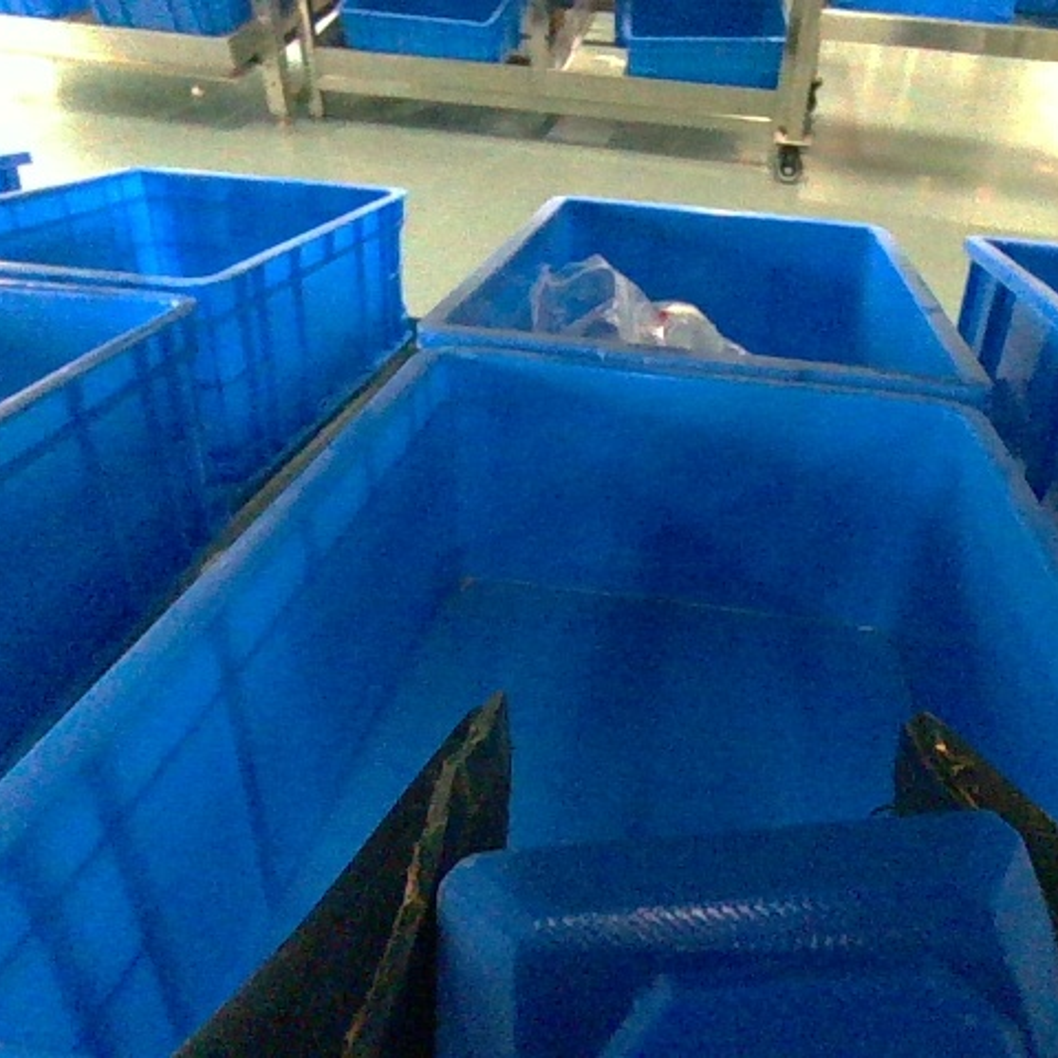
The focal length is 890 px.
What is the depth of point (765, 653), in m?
0.54
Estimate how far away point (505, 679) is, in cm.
51.0
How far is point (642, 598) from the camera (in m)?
0.58
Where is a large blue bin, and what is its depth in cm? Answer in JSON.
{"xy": [455, 563], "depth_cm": 57.0}
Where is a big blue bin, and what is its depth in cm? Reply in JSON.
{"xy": [796, 937], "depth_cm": 6.1}
